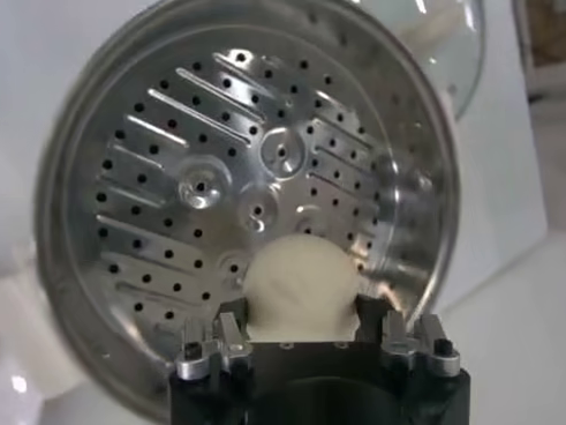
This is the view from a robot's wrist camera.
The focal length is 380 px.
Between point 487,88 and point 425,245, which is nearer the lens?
point 425,245
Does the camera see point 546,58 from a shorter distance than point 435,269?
no
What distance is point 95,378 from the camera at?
8.8 in
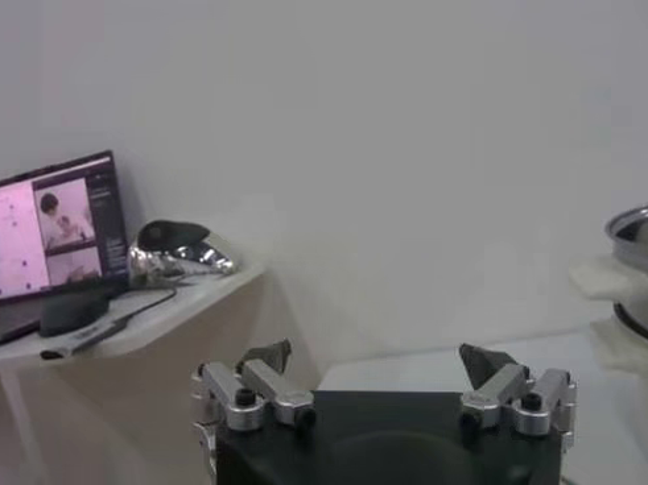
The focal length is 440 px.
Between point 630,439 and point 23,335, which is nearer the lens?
point 630,439
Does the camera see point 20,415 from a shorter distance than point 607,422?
no
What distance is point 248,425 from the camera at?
6.2 in
